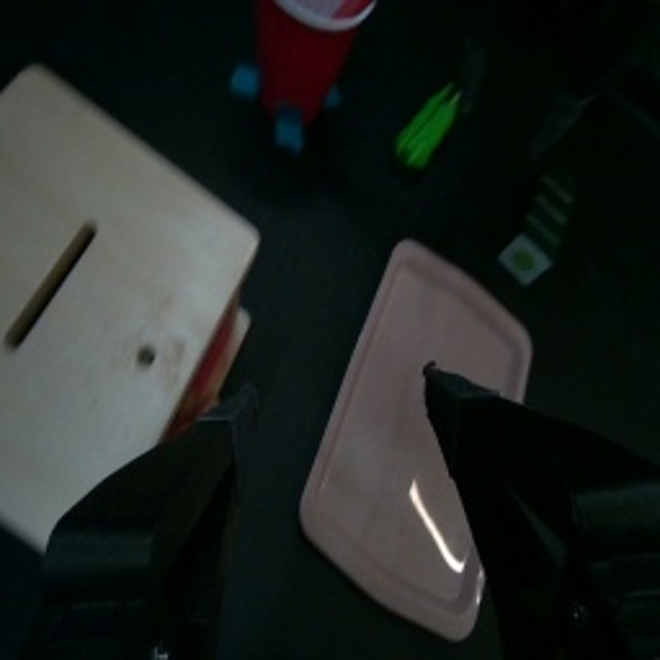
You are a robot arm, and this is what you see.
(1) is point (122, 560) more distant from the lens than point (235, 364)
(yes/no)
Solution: no
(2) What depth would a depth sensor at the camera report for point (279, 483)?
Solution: approximately 12.1 inches
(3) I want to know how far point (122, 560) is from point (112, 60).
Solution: approximately 15.9 inches
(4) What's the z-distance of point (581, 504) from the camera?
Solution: approximately 2.8 inches
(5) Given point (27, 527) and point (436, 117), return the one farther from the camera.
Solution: point (436, 117)
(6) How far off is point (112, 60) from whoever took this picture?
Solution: approximately 14.4 inches
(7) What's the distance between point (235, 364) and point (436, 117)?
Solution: approximately 10.4 inches
